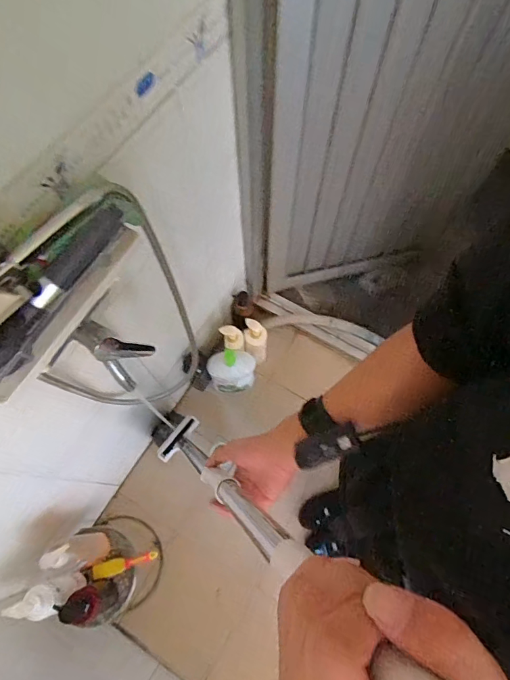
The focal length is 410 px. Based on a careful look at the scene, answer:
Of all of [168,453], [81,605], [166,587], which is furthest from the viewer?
[166,587]

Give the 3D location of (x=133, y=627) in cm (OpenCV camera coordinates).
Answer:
(-37.5, 89.0, 126.1)

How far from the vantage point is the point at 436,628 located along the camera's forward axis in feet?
0.51

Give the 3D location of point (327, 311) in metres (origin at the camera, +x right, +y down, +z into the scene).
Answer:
(0.337, -0.133, 1.889)

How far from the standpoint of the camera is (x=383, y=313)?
188.9 centimetres

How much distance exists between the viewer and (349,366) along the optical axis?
165.7 cm

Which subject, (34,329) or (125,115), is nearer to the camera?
(34,329)

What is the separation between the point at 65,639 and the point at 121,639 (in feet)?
0.79

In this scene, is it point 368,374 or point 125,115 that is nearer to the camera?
point 368,374

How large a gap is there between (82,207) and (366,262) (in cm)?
145.2

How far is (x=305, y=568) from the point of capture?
211 mm

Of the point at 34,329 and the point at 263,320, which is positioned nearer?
the point at 34,329

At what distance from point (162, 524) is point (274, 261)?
1056 mm

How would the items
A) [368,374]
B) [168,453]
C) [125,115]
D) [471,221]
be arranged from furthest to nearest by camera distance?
[471,221]
[168,453]
[125,115]
[368,374]

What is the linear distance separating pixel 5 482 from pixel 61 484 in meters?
0.17

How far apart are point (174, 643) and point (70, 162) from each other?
139.9 centimetres

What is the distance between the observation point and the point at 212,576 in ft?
4.63

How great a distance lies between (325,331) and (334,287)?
270 mm

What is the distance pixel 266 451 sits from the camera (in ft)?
1.73

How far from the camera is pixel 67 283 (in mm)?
490

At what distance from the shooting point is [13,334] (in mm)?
460

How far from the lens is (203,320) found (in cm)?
141.5

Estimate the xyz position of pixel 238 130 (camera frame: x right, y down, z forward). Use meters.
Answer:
(-0.038, -0.481, 0.937)
